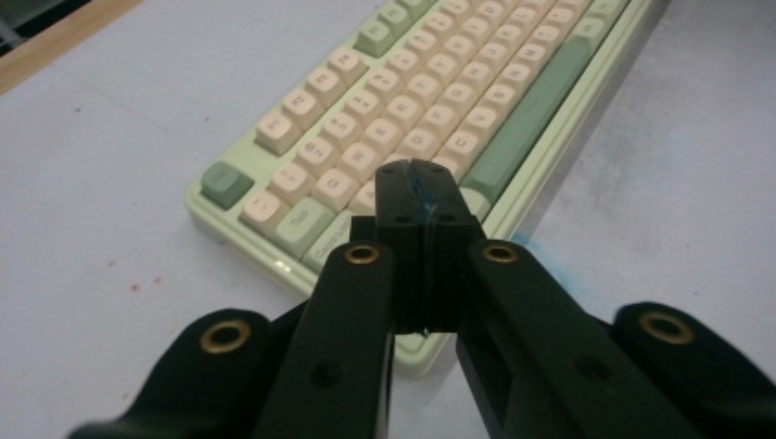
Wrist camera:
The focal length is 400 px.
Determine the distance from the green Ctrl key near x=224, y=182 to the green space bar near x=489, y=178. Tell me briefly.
Just about 123 mm.
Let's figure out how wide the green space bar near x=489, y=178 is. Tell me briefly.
About 17 mm.
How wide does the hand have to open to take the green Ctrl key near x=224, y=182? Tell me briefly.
roughly 20 mm
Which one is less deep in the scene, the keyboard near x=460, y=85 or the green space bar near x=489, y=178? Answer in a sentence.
The green space bar sits closer.
